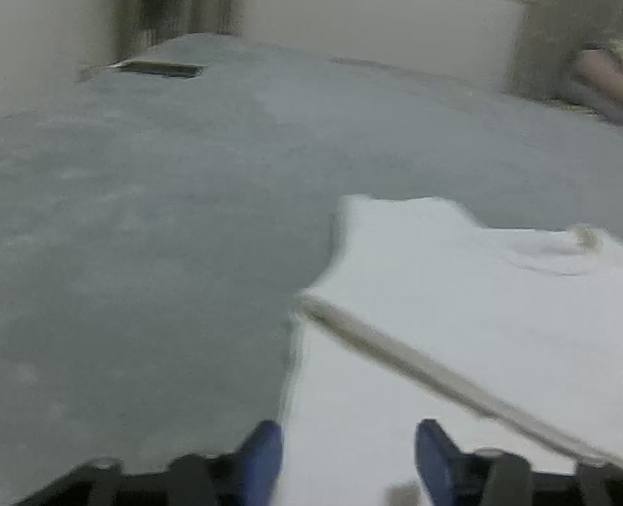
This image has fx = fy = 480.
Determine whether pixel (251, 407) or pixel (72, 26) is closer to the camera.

Pixel (251, 407) is the nearer one.

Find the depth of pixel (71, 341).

Maybe 21.7 cm.

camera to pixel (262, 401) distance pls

Looks like 20.3 cm.

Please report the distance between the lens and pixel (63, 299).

Somewhere near 24.6 cm.

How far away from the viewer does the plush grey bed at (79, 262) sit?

Roughly 28.0 cm.

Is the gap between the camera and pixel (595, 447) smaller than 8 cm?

No

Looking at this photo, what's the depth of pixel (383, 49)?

Somewhere near 229.9 cm.

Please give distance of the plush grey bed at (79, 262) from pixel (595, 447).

approx 30.2 cm

